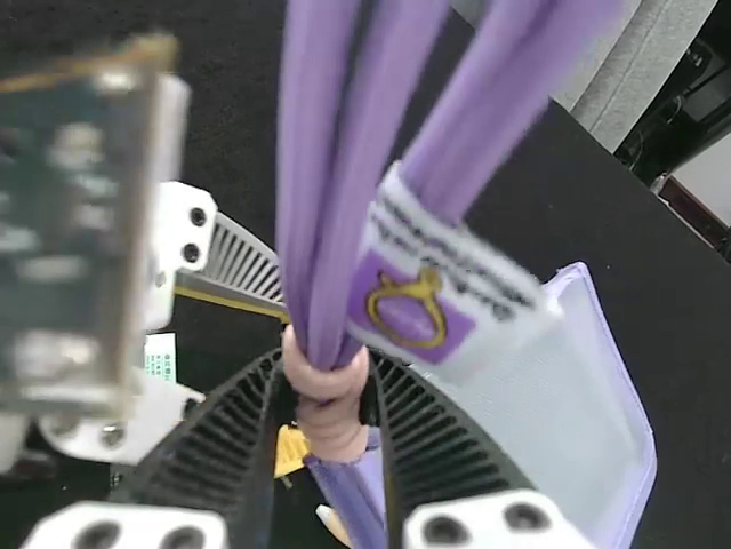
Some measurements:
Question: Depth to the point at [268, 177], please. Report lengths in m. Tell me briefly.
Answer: Looks like 0.305m.

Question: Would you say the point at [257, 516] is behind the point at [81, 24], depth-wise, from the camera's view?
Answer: no

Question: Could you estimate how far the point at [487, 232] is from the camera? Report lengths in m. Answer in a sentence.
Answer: The camera is 0.340m from the point at [487, 232].

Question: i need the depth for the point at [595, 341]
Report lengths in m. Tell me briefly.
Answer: Around 0.318m.

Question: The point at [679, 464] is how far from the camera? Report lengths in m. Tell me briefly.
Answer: Somewhere near 0.309m.

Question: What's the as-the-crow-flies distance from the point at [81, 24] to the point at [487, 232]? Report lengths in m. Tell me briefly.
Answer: approx 0.280m

